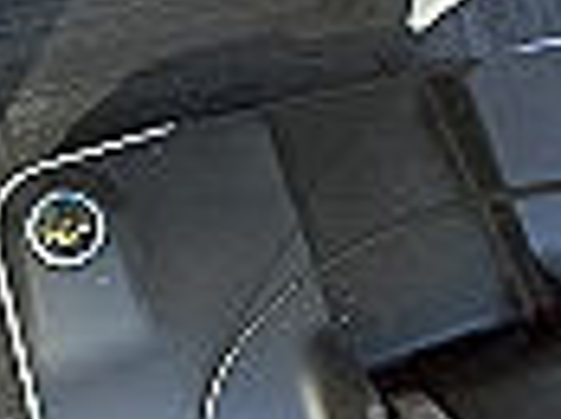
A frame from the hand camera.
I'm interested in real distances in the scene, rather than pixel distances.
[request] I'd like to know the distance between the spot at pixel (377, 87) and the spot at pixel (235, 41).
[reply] 0.264 m
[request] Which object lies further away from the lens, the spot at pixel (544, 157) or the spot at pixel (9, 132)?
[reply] The spot at pixel (9, 132)
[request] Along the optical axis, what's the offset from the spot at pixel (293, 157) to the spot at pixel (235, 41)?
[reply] 0.238 m
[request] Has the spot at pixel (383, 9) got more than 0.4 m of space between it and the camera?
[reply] Yes
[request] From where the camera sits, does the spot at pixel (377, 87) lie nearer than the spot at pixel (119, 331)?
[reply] No
